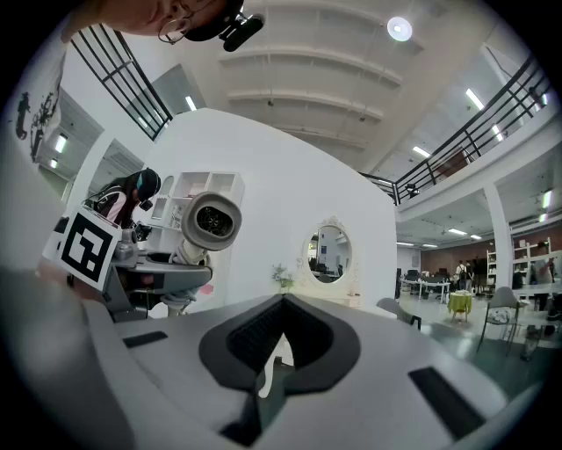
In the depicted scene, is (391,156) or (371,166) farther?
(371,166)

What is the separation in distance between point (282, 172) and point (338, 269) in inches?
45.78

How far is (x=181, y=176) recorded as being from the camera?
1158 mm

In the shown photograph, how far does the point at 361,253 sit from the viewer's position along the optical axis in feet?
3.99

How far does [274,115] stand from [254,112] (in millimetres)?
682

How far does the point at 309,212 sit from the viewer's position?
4.252ft

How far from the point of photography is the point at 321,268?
1200mm

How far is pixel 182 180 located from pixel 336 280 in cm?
187.0

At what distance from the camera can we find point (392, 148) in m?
3.12

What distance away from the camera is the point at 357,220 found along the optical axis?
1293 millimetres

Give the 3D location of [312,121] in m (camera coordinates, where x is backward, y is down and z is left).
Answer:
(-3.843, -3.678, -1.020)

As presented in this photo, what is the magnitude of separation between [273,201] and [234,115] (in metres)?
1.64

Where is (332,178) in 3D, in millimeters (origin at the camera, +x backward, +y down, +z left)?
(-1397, -550, -559)

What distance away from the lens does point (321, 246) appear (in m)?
1.25

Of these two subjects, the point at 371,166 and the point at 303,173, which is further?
the point at 371,166

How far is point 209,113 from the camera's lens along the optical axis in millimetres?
1630

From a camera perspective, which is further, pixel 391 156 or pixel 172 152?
pixel 391 156
